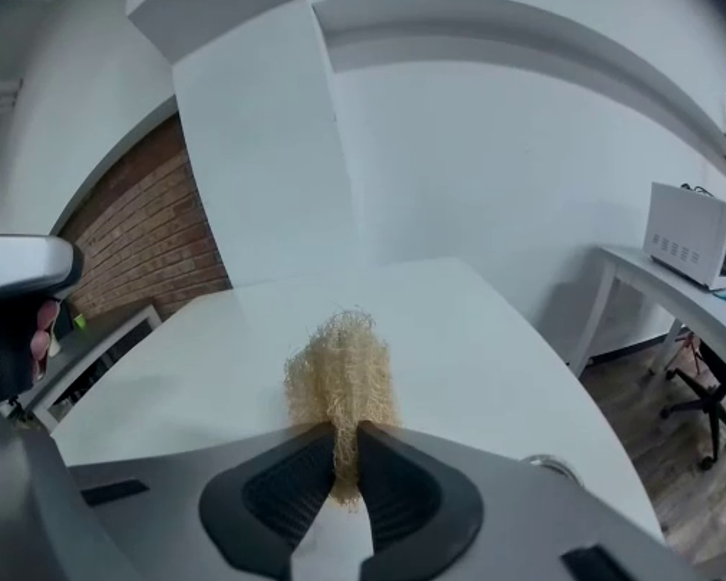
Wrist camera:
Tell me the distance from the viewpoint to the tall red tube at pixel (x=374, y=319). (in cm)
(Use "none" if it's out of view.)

none

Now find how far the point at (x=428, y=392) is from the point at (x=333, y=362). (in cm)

12.0 cm

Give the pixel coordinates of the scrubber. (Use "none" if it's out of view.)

(x=343, y=370)

